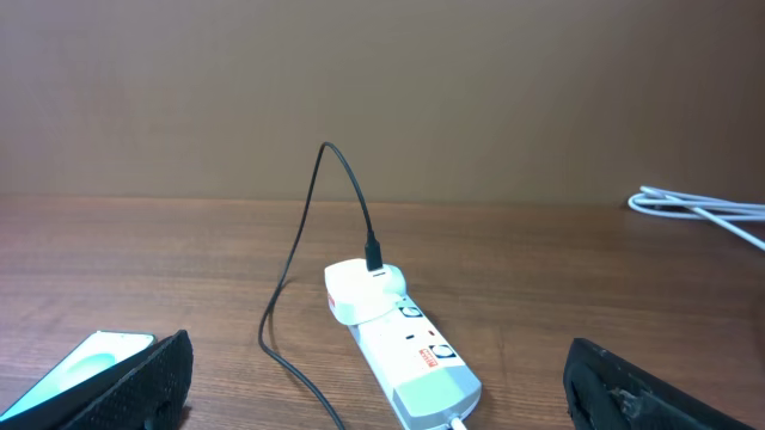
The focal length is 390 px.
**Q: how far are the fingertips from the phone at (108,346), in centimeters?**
36.2 cm.

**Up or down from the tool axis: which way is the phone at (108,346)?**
Down.

